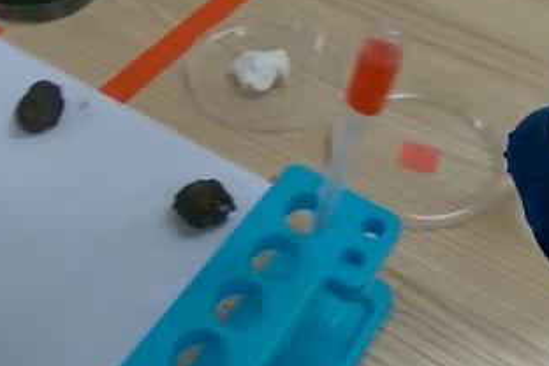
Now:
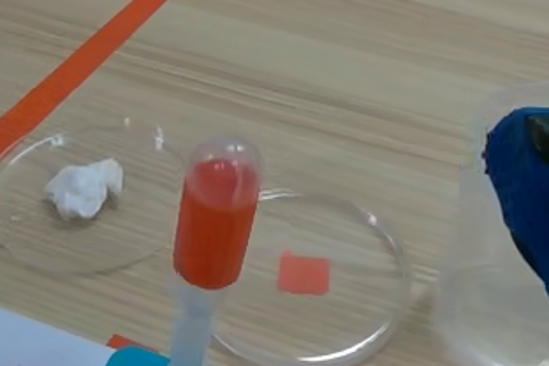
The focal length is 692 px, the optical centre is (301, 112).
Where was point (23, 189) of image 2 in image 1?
[214, 64]
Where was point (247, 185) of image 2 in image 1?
[394, 54]
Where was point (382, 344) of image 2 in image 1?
[471, 216]
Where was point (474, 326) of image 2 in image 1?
hidden
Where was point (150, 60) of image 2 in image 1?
out of view
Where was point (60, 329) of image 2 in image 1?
[236, 165]
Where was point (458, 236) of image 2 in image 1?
hidden
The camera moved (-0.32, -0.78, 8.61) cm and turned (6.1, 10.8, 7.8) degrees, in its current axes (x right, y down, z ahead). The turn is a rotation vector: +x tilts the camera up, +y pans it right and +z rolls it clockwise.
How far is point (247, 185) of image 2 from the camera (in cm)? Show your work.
In image 1: (394, 54)
Lens distortion: small
Without the rotation = (394, 54) rotated by (-6.1, -10.8, -7.8) degrees = (260, 125)
Parallax in y = 125 − 185 = -60 px
Pixels from centre = 125 − 112 = 13 px
Depth = (focal length × move down − pixels from centre × move ahead) / parallax = (692 × (-0.78) − 13 × 8.61) / (-60) = (-539.76 − 111.93) / (-60) = -651.69 / (-60) = 10.9 cm
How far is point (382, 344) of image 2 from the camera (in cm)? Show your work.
In image 1: (471, 216)
Lens distortion: small
Without the rotation = (471, 216) rotated by (-6.1, -10.8, -7.8) degrees = (357, 273)
Parallax in y = 273 − 344 = -71 px
Pixels from centre = 273 − 112 = 161 px
Depth = (focal length × move down − pixels from centre × move ahead) / parallax = (692 × (-0.78) − 161 × 8.61) / (-71) = (-539.76 − 1386.21) / (-71) = -1925.97 / (-71) = 27.1 cm
